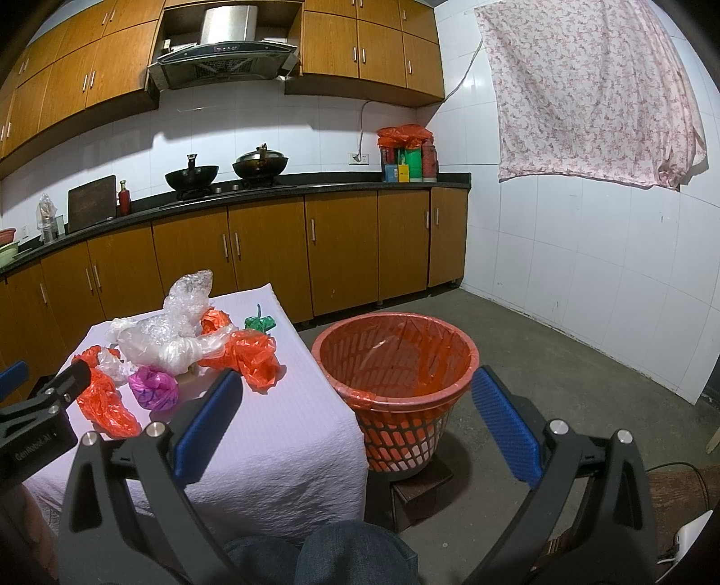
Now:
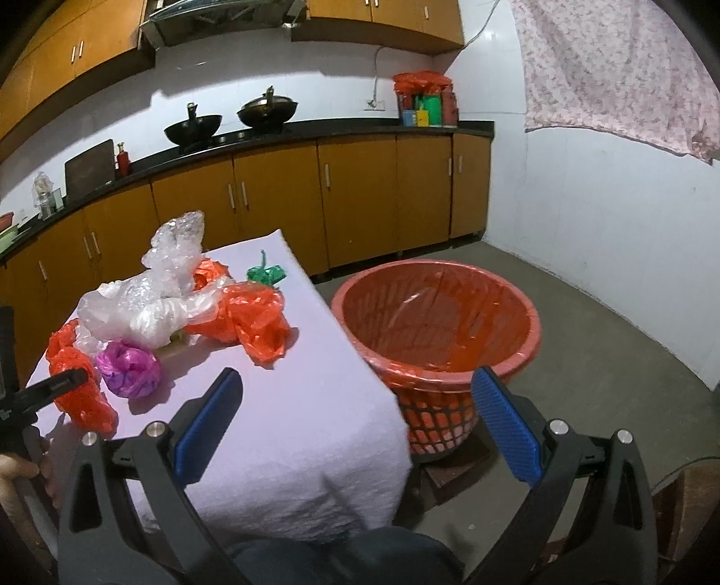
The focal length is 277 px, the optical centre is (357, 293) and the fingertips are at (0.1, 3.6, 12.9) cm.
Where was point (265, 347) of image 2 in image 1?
[261, 378]
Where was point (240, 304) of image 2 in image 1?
[244, 345]
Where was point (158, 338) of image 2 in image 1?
[180, 367]
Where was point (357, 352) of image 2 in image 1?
[328, 382]
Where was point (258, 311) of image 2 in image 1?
[256, 351]
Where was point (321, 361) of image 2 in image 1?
[302, 388]
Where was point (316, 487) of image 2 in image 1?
[297, 476]
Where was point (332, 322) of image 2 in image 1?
[311, 361]
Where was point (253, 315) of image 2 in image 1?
[253, 354]
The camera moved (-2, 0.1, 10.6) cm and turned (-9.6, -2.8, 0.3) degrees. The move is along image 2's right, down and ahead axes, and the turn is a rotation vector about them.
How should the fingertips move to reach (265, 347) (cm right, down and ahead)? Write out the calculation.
Match in image 1: (261, 378)
Lens distortion: too large to triangulate
Depth: about 27.2 cm
Right of the camera: about -9.6 cm
Down from the camera: about 5.6 cm
From the fingertips = (right, down, depth) - fingertips = (-9.6, 5.6, 27.2) - (0.1, 3.6, 12.9) = (-9.7, 2.0, 14.3) cm
Is that point where the fingertips would close? no
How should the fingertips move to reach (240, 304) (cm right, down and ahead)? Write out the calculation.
Match in image 1: (244, 345)
Lens distortion: too large to triangulate
Depth: about 26.1 cm
Right of the camera: about -11.8 cm
Down from the camera: about 1.1 cm
From the fingertips = (right, down, depth) - fingertips = (-11.8, 1.1, 26.1) - (0.1, 3.6, 12.9) = (-11.9, -2.5, 13.2) cm
Is that point where the fingertips would close? no
